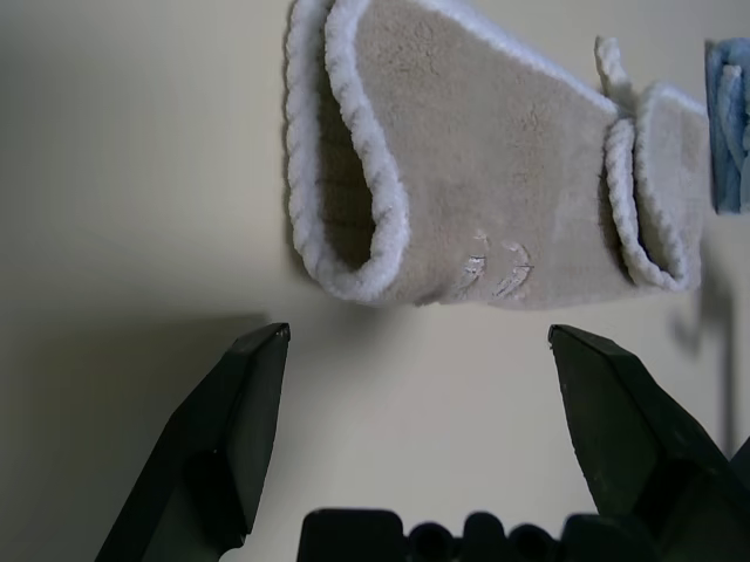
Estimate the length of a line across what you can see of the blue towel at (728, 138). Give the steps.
True size ~ 16.4 cm
Endpoints: (728, 40), (728, 213)
Apparent size = 213 - 40 = 173 px
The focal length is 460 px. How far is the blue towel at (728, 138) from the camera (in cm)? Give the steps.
Depth = focal length * true size / apparent size = 460 * 16.4 / 173 = 43.6 cm
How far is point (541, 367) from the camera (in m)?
0.249
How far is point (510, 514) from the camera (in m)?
0.229
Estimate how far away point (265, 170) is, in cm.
14.2
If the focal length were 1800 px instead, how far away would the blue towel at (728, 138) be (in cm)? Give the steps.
Depth = focal length * true size / apparent size = 1800 * 16.4 / 173 = 170.6 cm
